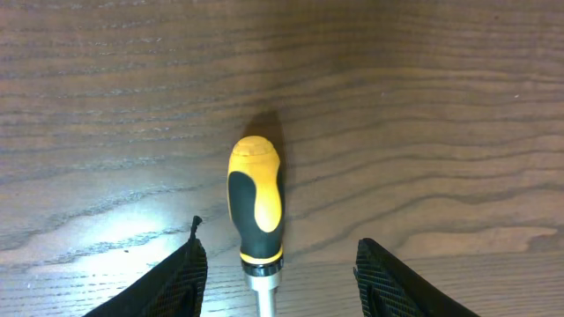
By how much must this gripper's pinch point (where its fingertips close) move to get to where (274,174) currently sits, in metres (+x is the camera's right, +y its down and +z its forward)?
(-0.002, -0.026, 0.050)

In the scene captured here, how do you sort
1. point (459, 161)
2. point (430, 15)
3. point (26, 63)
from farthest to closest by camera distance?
1. point (459, 161)
2. point (430, 15)
3. point (26, 63)

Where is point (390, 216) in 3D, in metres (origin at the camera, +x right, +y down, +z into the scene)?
(0.073, 0.039, 0.186)

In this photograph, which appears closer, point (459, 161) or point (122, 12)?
point (122, 12)

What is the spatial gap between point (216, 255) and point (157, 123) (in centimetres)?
8.6

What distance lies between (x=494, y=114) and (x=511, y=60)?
35 millimetres

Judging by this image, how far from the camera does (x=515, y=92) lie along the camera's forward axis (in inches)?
7.18

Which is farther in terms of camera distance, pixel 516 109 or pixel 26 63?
pixel 516 109

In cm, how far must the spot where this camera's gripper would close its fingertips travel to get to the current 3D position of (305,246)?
9.2

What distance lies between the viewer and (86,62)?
0.485 ft

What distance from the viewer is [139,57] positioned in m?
0.150

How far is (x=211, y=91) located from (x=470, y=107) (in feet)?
0.527

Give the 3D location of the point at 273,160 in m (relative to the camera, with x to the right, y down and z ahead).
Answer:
(-0.003, 0.002, 0.145)

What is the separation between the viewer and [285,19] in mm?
156

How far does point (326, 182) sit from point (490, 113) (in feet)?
0.381

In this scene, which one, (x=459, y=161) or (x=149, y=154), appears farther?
(x=459, y=161)

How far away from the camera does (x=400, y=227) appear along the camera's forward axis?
189 mm

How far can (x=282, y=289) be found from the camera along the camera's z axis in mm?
185

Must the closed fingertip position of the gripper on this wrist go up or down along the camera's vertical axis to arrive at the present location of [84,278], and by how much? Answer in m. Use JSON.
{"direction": "down", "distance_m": 0.037}

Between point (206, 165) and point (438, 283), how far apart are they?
180 millimetres

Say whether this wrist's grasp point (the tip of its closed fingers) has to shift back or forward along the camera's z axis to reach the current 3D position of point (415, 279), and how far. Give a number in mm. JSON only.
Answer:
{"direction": "back", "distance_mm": 27}

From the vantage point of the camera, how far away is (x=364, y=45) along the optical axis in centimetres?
16.4

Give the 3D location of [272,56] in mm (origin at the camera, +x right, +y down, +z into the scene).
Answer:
(-4, -56, 159)

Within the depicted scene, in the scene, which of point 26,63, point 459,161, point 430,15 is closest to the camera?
point 26,63

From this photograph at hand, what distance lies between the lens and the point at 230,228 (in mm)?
174

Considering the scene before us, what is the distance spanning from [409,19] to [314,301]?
186mm

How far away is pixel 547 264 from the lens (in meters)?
0.210
